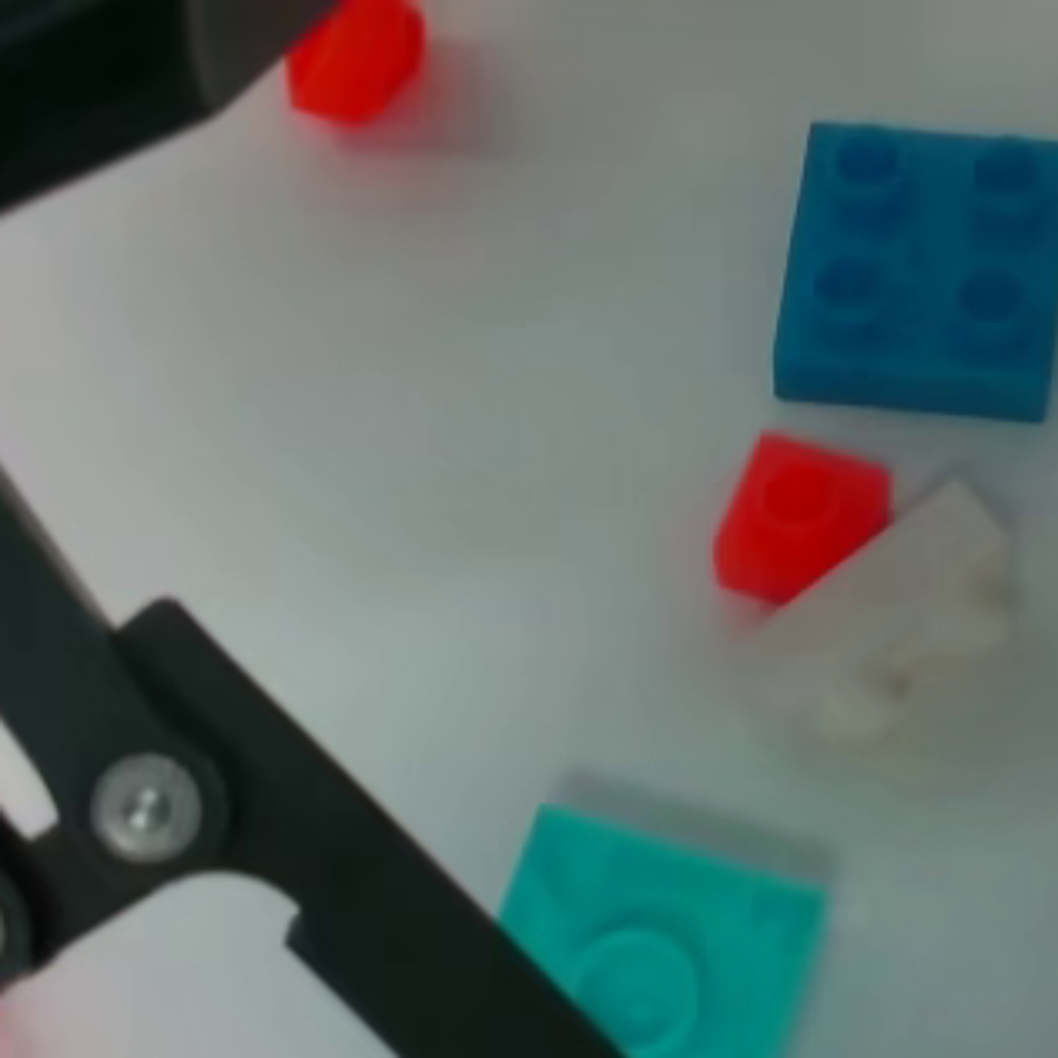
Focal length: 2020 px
**Should the robot plan a narrower path for the blue block @ (932, 236) than for the small red block @ (808, 503)?
A) no B) yes**
A

**To set a cup down right next to the blue block @ (932, 236), which side of the image should it go on, left or right?
A) right B) left**
A

**Claim one: the small red block @ (808, 503) is longer than the blue block @ (932, 236). Claim two: the small red block @ (808, 503) is shorter than the blue block @ (932, 236). Which one can be accepted, claim one or claim two?
A) claim two B) claim one**
A

